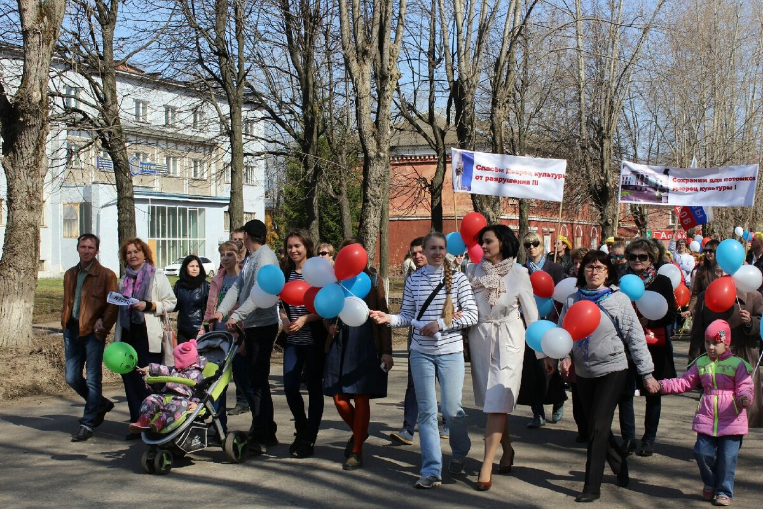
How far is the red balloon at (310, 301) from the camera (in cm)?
639.5
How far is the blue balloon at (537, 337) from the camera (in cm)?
572.3
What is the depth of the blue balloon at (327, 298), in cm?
598.4
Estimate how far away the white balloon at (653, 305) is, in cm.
658.6
